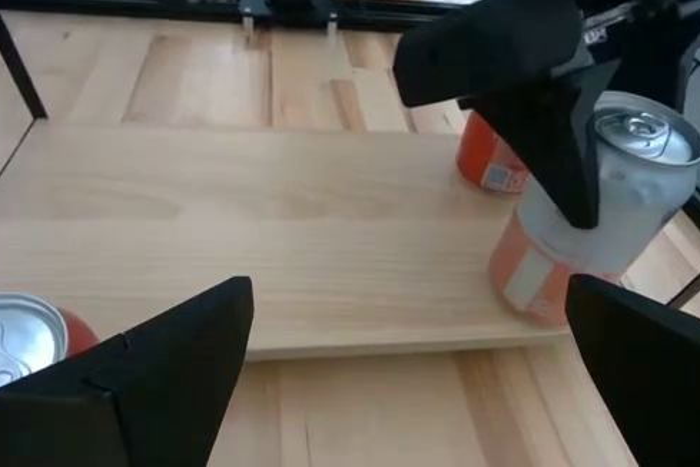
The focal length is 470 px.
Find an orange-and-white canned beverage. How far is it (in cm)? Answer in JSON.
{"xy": [650, 142], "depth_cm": 20.5}
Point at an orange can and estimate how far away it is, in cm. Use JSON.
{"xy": [491, 166], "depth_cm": 33.4}
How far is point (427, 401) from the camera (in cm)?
28.1
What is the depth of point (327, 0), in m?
0.628
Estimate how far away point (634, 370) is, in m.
0.083
